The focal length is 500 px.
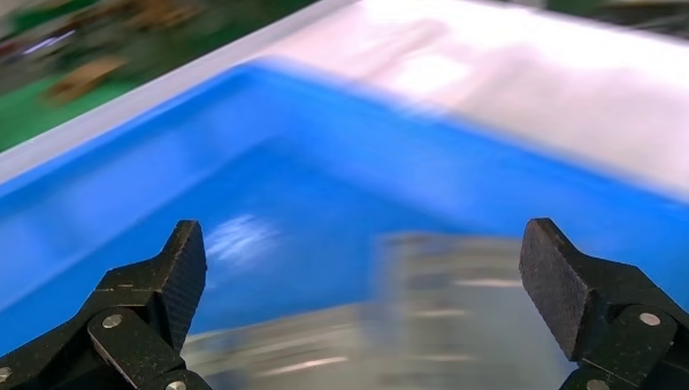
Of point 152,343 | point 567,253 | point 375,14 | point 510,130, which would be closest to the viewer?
point 152,343

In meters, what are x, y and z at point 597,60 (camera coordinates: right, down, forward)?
(0.260, -0.139, 0.523)

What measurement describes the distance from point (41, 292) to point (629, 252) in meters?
0.365

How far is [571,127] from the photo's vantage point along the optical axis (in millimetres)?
455

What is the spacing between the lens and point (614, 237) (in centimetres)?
29.2

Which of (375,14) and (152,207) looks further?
(375,14)

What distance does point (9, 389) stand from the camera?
0.084 meters

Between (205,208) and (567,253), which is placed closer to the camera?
(567,253)

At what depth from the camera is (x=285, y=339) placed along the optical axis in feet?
0.955

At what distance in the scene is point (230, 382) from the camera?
272mm

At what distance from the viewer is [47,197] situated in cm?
31.4

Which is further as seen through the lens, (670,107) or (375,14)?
(375,14)

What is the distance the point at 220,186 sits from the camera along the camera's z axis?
0.398 meters

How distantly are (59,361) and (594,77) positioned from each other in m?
0.535

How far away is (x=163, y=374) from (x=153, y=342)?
0.011 meters

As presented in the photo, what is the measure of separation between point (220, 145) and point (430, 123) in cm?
17.3

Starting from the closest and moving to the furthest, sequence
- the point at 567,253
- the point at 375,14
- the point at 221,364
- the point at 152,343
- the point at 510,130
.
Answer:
1. the point at 152,343
2. the point at 567,253
3. the point at 221,364
4. the point at 510,130
5. the point at 375,14

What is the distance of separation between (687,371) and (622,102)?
441mm

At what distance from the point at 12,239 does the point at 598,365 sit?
0.333 meters

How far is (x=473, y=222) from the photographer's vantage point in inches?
13.82

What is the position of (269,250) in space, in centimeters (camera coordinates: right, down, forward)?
(-5.2, 3.8, 34.6)

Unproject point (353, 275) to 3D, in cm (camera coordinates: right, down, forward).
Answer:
(0.6, 5.2, 32.4)

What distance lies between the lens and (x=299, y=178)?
40.0 cm
